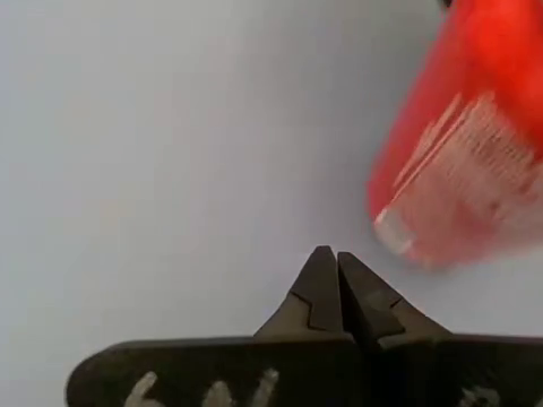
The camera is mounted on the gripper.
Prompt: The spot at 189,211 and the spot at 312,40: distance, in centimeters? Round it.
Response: about 12 centimeters

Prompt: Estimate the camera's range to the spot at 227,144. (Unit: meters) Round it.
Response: about 0.19 meters

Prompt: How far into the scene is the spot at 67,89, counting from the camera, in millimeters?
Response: about 201 millimeters

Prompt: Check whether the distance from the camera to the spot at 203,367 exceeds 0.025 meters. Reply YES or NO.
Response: YES

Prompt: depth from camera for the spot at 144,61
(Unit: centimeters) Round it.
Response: about 20 centimeters

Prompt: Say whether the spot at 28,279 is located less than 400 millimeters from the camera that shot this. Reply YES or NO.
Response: YES

